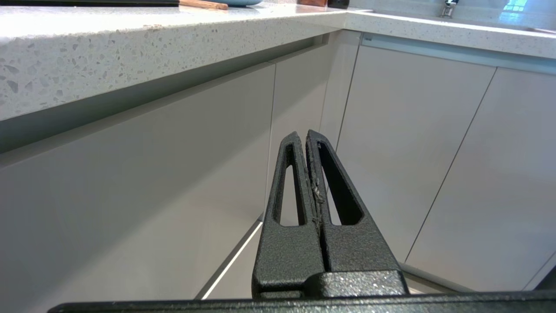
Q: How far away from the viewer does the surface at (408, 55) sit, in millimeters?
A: ~690 mm
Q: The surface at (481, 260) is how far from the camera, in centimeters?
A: ~86.2 cm
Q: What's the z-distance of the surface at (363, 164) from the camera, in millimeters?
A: ~876 mm
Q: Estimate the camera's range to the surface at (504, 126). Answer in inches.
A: ~26.5 in
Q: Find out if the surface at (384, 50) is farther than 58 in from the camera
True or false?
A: False
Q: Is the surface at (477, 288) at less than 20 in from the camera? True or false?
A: False
